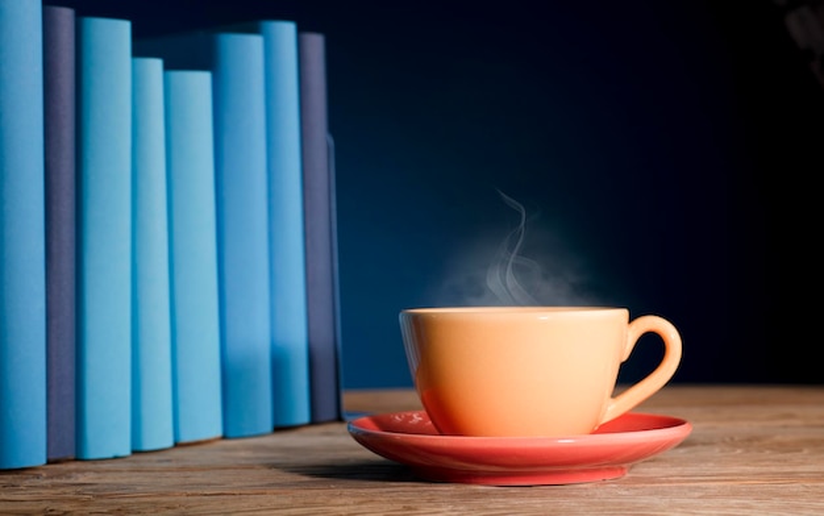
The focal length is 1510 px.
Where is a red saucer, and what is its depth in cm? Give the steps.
Pixel: (519, 450)
Edge pixels: (356, 440), (679, 442)
Size in pixels = √((679 − 356)² + (442 − 440)²) = 323 px
Real size ≈ 13.2 cm
Distance = focal length × real size / size in pixels = 1510 × 13.2 / 323 = 61.7 cm
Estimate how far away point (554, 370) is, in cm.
63.9
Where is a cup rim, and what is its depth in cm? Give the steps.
Pixel: (516, 308)
Edge pixels: (400, 311), (627, 308)
Size in pixels = √((627 − 400)² + (311 − 308)²) = 227 px
Real size ≈ 10.3 cm
Distance = focal length × real size / size in pixels = 1510 × 10.3 / 227 = 68.5 cm
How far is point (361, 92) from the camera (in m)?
1.175
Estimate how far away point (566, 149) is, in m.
1.168
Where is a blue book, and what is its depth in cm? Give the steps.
Pixel: (104, 238)
Edge pixels: (104, 21), (104, 456)
Size in pixels = 456 − 21 = 435 px
Real size ≈ 21.6 cm
Distance = focal length × real size / size in pixels = 1510 × 21.6 / 435 = 75.0 cm
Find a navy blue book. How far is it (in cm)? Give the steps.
Pixel: (237, 213)
Edge pixels: (217, 36), (253, 435)
Size in pixels = √((253 − 217)² + (435 − 36)²) = 401 px
Real size ≈ 22.3 cm
Distance = focal length × real size / size in pixels = 1510 × 22.3 / 401 = 84.0 cm
